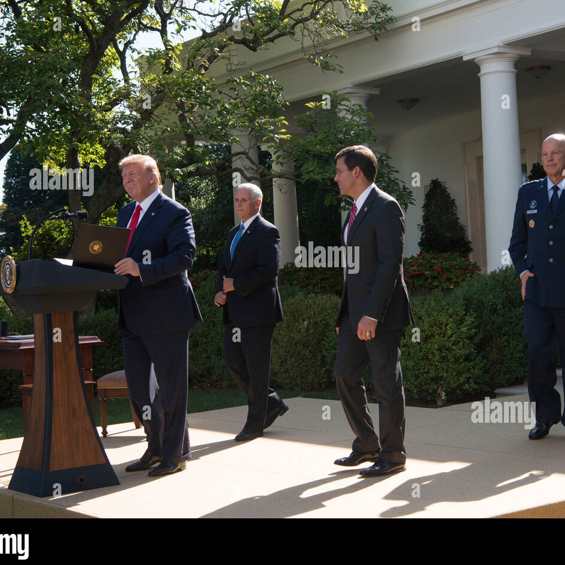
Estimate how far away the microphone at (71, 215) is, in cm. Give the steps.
Opposite edges: (58, 215), (88, 215)
True size across the line of sight ≈ 17.4 cm
Apparent size = 88 - 58 = 30 px
Focal length ≈ 820 px
Depth = focal length · true size / apparent size = 820 · 17.4 / 30 = 475.6 cm
